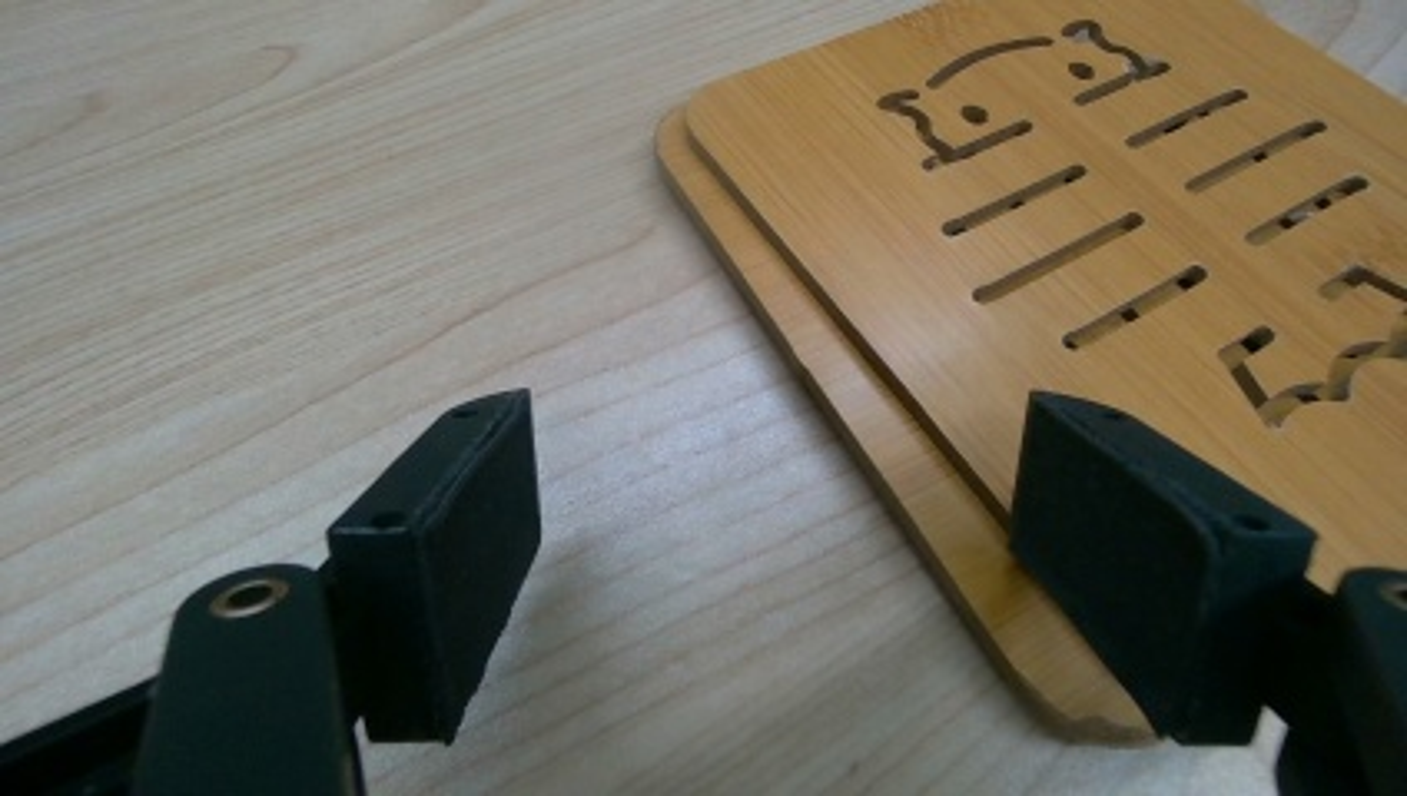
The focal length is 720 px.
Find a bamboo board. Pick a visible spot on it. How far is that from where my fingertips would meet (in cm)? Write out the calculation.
Where the fingertips would meet: at (765, 446), depth ≈ 11.4 cm
Bamboo board: at (1033, 641), depth ≈ 10.3 cm
Forward = object depth - fingertip depth = 10.3 - 11.4 = -1.1 cm
Right of the fingertips ≈ 3.8 cm
Down from the fingertips ≈ 2.7 cm
Distance = √(forward² + right² + down²) = √((-1.1)² + 3.8² + 2.7²) = 4.8 cm
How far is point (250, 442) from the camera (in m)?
0.119
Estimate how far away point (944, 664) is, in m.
0.105
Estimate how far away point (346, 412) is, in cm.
12.2
